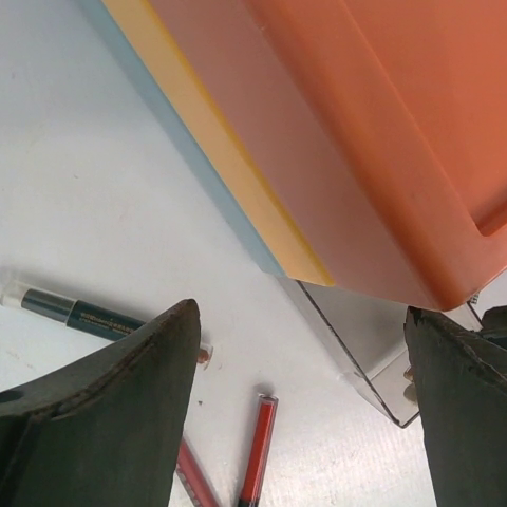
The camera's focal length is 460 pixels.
Question: Is a rightward sweep from the image centre the one that risks meeting the dark pencil at (x=78, y=312)?
Answer: no

Question: After a top-bottom mirror of this image, would the dark pencil at (x=78, y=312) sit in the right or left half?
Answer: left

